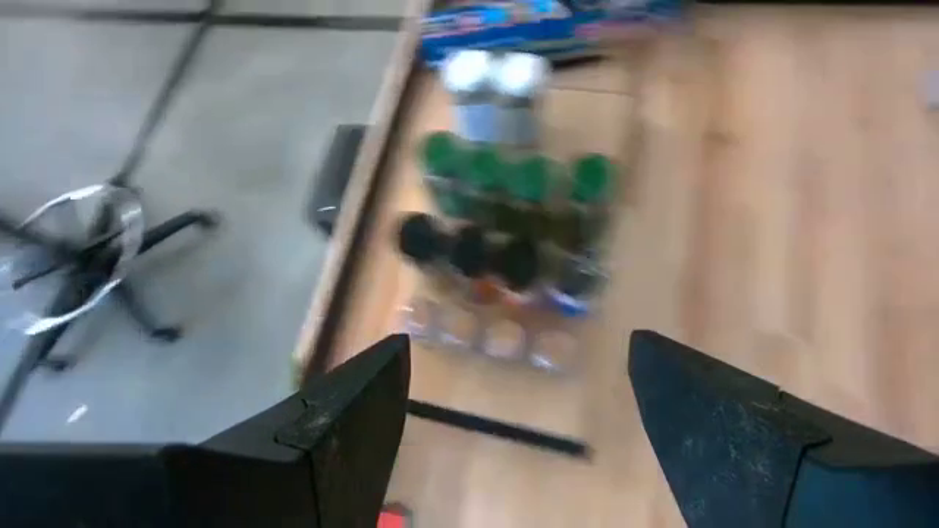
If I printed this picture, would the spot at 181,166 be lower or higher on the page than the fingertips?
higher
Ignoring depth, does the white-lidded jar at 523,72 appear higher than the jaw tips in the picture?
yes
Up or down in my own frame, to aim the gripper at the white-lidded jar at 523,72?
up
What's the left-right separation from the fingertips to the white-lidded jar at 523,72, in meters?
right 0.037
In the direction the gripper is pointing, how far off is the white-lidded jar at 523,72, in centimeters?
40.0
